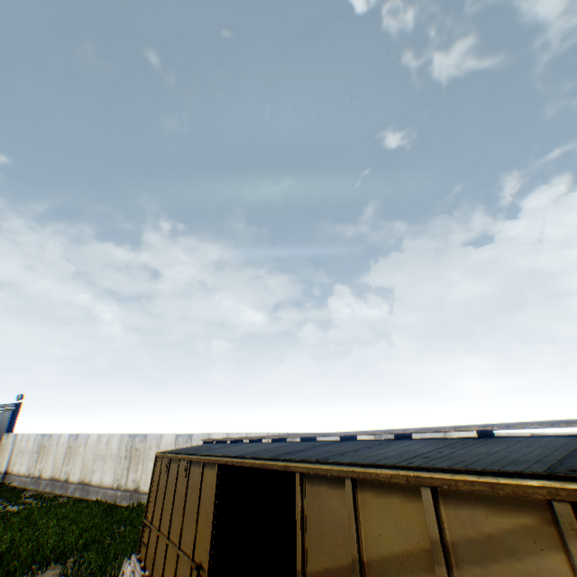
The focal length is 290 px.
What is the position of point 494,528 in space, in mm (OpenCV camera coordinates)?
(1366, 1593, 1913)

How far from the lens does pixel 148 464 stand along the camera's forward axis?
53.4 ft

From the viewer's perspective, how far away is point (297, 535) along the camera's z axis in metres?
3.27

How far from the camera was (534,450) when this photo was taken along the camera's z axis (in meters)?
2.38

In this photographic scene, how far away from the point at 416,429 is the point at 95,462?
22430mm

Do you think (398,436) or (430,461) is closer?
(430,461)

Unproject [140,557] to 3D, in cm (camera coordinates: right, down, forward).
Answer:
(-405, 734, 787)

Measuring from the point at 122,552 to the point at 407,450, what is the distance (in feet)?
43.3

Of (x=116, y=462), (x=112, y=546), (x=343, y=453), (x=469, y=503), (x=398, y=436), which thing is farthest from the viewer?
(x=116, y=462)

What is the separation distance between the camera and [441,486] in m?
2.17

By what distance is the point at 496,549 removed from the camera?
6.16ft

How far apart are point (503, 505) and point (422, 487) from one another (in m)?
0.55

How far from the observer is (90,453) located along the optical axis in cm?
1905

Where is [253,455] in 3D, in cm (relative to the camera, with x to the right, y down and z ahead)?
(-56, 270, 466)

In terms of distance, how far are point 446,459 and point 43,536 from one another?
614 inches

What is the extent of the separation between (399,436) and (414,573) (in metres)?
2.06

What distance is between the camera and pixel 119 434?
720 inches

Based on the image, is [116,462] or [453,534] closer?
[453,534]

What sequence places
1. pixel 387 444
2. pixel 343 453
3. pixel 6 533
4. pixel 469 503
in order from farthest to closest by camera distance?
pixel 6 533
pixel 387 444
pixel 343 453
pixel 469 503

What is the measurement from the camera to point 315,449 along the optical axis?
14.3 feet

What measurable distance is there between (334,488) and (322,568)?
2.45 ft

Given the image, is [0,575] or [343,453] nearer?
[343,453]

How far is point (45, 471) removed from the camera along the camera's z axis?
20.9 metres
